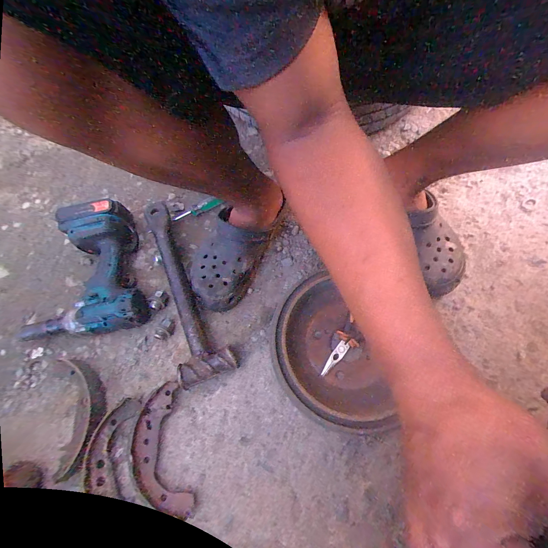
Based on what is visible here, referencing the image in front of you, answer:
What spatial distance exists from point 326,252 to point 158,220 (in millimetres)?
422

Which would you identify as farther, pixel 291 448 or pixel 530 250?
pixel 530 250

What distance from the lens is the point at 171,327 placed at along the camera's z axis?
49.0cm

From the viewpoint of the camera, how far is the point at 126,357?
1.595ft

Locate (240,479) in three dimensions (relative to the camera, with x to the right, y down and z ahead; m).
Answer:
(-0.048, 0.295, 0.403)

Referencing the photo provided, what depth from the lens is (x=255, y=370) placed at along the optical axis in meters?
0.46

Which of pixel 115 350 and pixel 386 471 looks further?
pixel 115 350

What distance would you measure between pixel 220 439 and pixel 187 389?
8.9 cm

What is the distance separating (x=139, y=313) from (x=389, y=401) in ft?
1.34

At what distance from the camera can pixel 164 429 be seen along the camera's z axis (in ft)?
1.39

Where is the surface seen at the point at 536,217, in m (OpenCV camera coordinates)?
(0.499, -0.107, 0.532)

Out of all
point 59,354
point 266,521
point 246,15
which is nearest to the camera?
point 246,15

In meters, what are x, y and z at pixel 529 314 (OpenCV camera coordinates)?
(0.430, 0.068, 0.472)

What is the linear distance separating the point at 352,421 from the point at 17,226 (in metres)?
0.69

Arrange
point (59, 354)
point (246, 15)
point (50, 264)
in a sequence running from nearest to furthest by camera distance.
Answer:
1. point (246, 15)
2. point (59, 354)
3. point (50, 264)

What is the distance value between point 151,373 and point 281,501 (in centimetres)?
27.5

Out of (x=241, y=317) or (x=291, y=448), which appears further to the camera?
(x=241, y=317)

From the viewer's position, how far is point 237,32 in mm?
187

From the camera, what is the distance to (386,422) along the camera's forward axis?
367 millimetres

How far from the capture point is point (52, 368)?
480mm

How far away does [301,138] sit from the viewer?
22.6 cm

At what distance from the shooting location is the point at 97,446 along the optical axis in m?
0.40

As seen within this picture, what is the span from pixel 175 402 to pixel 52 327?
0.25 m
